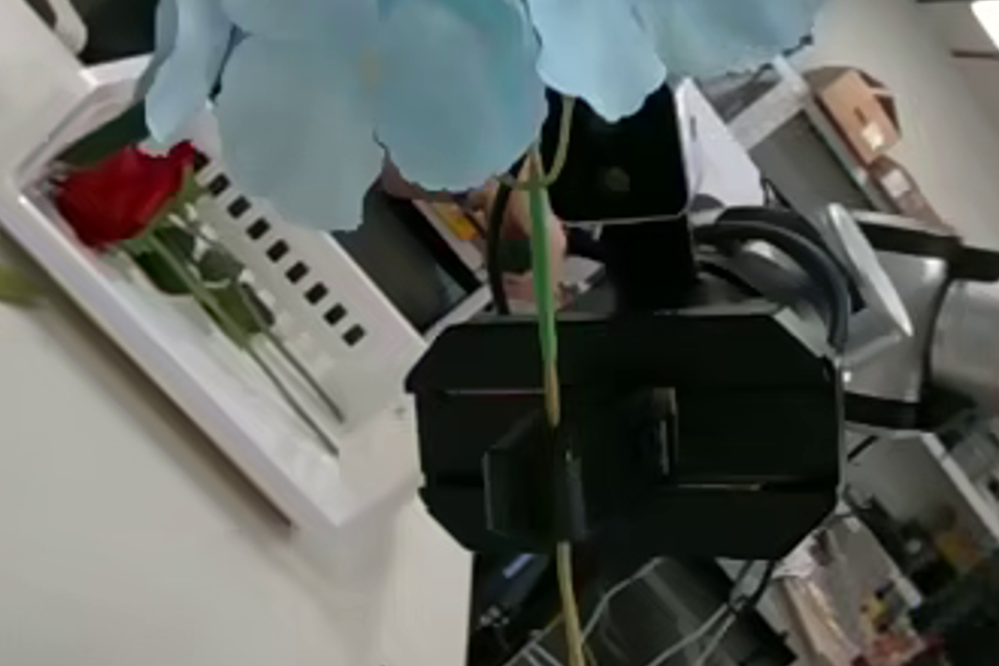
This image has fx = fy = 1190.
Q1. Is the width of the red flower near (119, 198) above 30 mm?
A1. yep

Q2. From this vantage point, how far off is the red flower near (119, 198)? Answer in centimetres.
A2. Close to 85.5 cm.

